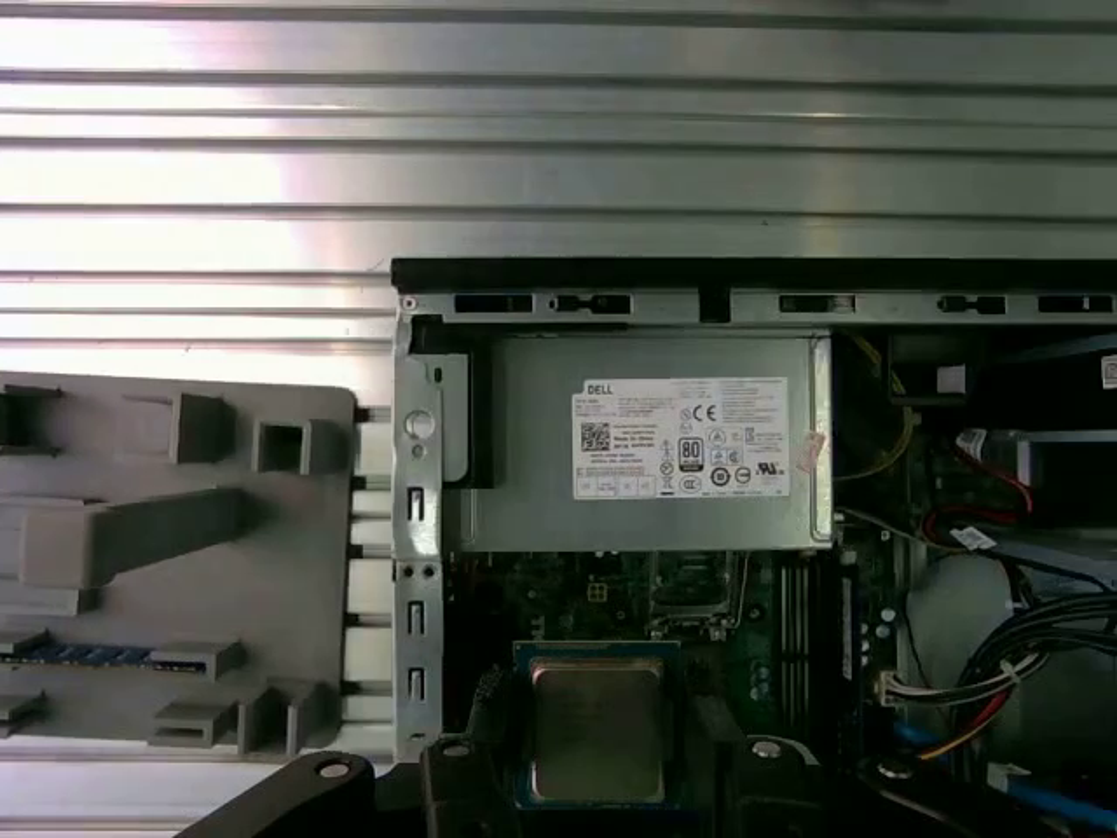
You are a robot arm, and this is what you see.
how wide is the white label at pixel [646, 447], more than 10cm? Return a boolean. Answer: False
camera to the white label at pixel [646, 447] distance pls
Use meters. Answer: Estimated at 0.248m.
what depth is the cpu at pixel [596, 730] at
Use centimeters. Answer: It's 14.8cm away.
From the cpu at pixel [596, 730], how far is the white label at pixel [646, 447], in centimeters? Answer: Straight line: 11.8cm.
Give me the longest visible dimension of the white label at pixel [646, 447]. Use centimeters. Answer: Best guess, 7.7cm.
